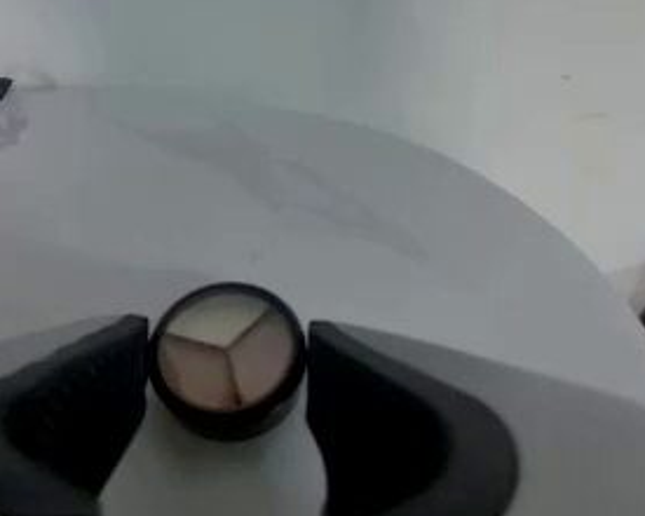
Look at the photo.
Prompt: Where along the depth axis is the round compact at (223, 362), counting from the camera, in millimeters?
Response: The camera is 107 mm from the round compact at (223, 362).

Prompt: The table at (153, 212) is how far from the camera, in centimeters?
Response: Roughly 18.2 cm.

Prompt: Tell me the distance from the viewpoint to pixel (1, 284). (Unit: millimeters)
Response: It's about 137 mm away.

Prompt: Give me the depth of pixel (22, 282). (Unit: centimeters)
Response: 14.1 cm.

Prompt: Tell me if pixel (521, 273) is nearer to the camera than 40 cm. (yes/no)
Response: yes

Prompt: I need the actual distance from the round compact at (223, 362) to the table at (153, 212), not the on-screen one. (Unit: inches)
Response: 4.5 in

